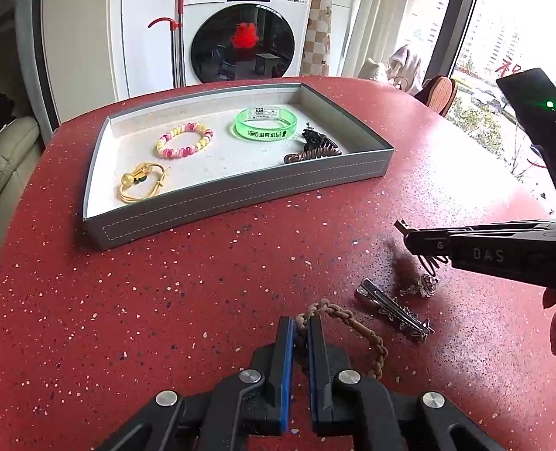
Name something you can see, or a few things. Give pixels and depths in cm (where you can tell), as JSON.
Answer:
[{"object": "gold hair tie", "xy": [141, 181]}, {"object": "brown coil tie", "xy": [310, 155]}, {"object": "silver bar hair clip", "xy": [394, 310], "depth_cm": 16.2}, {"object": "pink-yellow bead bracelet", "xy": [185, 142]}, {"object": "sparkly charm", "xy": [427, 286], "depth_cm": 18.1}, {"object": "tan braided rope bracelet", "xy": [368, 336]}]

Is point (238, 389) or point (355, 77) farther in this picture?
point (355, 77)

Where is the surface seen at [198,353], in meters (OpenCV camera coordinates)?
(-0.049, 0.075, 0.143)

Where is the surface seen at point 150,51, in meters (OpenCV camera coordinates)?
(-0.593, -0.809, 0.944)

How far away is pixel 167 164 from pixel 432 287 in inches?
10.76

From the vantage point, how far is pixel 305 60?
1268 millimetres

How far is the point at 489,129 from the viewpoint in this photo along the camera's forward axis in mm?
3277

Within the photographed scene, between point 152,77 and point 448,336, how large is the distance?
1.397 meters

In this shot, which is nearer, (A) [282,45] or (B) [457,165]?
(B) [457,165]

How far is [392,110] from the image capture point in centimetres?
44.9

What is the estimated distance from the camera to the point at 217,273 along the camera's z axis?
183 mm

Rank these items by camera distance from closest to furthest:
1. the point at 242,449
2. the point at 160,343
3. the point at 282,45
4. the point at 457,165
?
the point at 242,449 → the point at 160,343 → the point at 457,165 → the point at 282,45

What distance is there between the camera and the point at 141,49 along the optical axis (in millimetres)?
918

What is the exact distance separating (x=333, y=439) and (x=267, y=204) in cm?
18.7

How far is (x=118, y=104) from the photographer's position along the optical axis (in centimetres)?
41.1

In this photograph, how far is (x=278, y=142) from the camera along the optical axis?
299mm

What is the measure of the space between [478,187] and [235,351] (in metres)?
0.368

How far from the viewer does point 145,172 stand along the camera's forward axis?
246mm
